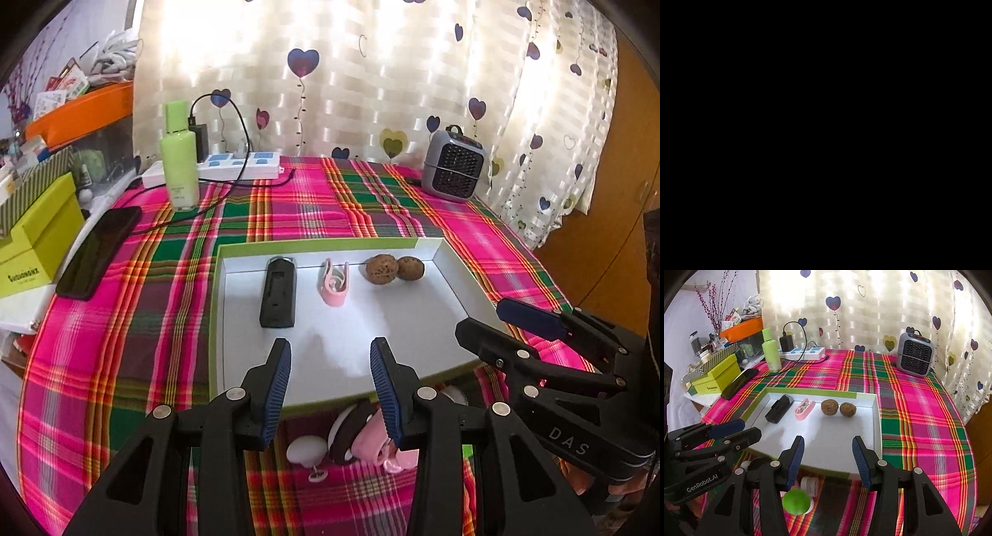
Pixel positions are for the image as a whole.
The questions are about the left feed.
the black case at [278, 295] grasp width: 0.03 m
